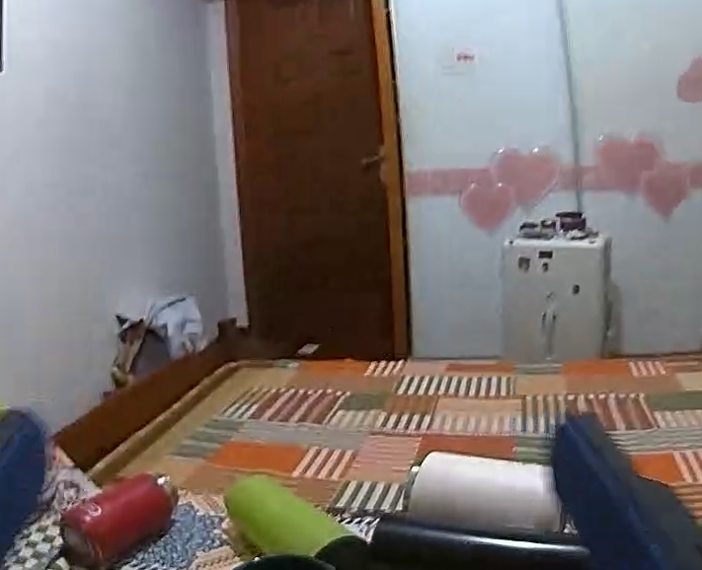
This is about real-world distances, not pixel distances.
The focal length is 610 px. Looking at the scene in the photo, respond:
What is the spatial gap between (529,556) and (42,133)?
1894 mm

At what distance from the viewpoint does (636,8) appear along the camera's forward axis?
2.032 m

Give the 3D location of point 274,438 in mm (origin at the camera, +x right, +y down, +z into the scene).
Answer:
(-151, 314, 1214)

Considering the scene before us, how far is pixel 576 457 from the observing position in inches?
4.28

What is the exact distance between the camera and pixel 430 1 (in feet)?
7.305

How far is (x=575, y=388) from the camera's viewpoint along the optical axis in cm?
136.5

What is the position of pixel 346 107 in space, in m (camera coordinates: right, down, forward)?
(-0.017, -0.877, 2.948)

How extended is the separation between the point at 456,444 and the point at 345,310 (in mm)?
2001

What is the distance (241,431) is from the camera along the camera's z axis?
1.256 m

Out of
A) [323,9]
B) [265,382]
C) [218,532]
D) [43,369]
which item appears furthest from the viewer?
[323,9]

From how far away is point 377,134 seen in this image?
9.610 ft

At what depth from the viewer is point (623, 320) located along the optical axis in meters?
2.268

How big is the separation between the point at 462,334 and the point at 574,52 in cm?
120.3

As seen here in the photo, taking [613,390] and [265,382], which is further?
[265,382]

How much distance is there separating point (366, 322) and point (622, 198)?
1.431 metres

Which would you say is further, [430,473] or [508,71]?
[508,71]

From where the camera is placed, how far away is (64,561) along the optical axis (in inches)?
18.56

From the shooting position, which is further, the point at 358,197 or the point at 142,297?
the point at 358,197

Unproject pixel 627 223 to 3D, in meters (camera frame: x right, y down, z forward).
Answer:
(1.083, -0.227, 2.206)

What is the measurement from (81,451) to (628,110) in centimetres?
215.4

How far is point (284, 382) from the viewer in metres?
1.563

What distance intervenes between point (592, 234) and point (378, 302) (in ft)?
4.293

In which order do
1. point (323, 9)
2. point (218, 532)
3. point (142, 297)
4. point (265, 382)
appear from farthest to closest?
point (323, 9) → point (142, 297) → point (265, 382) → point (218, 532)
